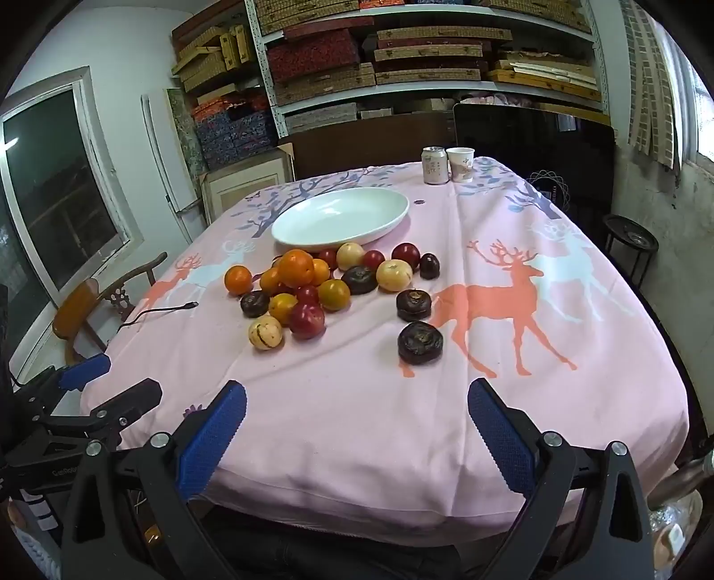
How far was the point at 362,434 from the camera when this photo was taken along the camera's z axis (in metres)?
0.20

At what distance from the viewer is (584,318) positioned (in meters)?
0.23

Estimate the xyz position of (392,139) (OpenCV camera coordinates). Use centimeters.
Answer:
(16.8, -82.2, 119.2)

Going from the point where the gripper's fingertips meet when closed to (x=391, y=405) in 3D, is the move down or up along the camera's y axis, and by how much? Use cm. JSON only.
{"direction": "down", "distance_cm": 4.9}

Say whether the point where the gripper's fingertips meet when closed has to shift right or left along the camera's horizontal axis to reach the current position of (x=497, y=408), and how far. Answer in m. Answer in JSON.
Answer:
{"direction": "right", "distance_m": 0.048}

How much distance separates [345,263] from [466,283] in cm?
16.0

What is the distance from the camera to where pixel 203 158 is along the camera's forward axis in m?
1.44

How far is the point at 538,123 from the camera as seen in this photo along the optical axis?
0.88 meters

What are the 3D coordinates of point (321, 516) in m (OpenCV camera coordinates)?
(-0.028, 0.157, 0.158)

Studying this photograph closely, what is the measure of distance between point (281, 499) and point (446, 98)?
63.67 inches

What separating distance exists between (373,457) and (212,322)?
0.977 ft

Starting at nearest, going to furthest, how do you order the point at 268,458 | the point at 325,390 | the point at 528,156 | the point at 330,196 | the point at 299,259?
the point at 268,458, the point at 325,390, the point at 299,259, the point at 330,196, the point at 528,156

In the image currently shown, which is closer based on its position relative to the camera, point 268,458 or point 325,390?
point 268,458

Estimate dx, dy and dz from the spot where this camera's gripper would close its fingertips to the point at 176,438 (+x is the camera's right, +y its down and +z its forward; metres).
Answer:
(-0.058, 0.006, -0.065)

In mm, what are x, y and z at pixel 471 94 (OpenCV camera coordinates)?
(576, -1079, 1016)

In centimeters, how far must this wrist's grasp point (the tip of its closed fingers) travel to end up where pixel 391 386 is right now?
11.6

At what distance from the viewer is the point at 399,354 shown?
0.26 meters

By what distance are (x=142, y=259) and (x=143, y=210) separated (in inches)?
10.89

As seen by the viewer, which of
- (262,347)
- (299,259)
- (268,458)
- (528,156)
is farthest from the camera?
(528,156)

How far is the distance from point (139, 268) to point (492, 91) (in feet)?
6.19

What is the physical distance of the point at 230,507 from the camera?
175 mm

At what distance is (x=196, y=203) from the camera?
4.796 ft

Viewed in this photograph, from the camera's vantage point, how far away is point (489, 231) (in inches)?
15.51

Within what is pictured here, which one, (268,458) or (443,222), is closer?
(268,458)

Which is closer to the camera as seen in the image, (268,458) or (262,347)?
(268,458)

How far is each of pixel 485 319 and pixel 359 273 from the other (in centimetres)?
15.8

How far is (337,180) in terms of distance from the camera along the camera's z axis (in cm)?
76.6
